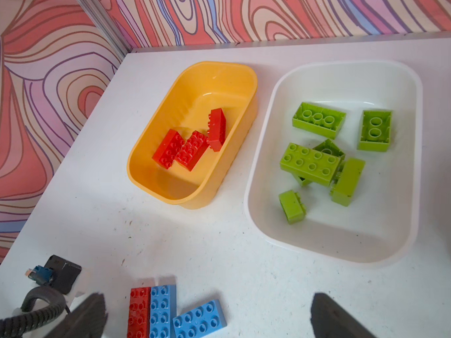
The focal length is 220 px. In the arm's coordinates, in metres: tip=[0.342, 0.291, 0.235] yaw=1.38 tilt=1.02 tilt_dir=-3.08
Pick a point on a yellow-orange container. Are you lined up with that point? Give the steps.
Yellow-orange container: pixel (212, 85)
Going straight down, the gripper lands at: (272, 307)
Error right in the picture ≈ -0.058 m
Error up in the picture ≈ 0.362 m
Picture right, in the arm's axes = (cos(yaw), sin(yaw)) = (cos(1.38), sin(1.38)) = (0.190, 0.982)
Picture up, in the arm's axes = (-sin(yaw), cos(yaw)) = (-0.982, 0.190)
Move = error right × picture right + error up × picture up = -0.058 × (0.190, 0.982) + 0.362 × (-0.982, 0.190) = (-0.367, 0.012) m
Goal = tip + move = (0.342, 0.291) + (-0.367, 0.012) = (-0.025, 0.303) m
Length of the move = √((-0.367)² + 0.012²) = 0.367 m
Lined up (within 0.02 m)? 0.367 ≥ 0.02, so no
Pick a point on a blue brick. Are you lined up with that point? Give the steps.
Blue brick: pixel (203, 321)
Going straight down, the gripper lands at: (272, 307)
Error right in the picture ≈ -0.085 m
Error up in the picture ≈ -0.012 m
Picture right, in the arm's axes = (cos(yaw), sin(yaw)) = (cos(1.38), sin(1.38)) = (0.190, 0.982)
Picture up, in the arm's axes = (-sin(yaw), cos(yaw)) = (-0.982, 0.190)
Move = error right × picture right + error up × picture up = -0.085 × (0.190, 0.982) + (-0.012) × (-0.982, 0.190) = (-0.004, -0.086) m
Goal = tip + move = (0.342, 0.291) + (-0.004, -0.086) = (0.338, 0.205) m
Length of the move = √((-0.004)² + (-0.086)²) = 0.086 m
Lined up (within 0.02 m)? 0.086 ≥ 0.02, so no
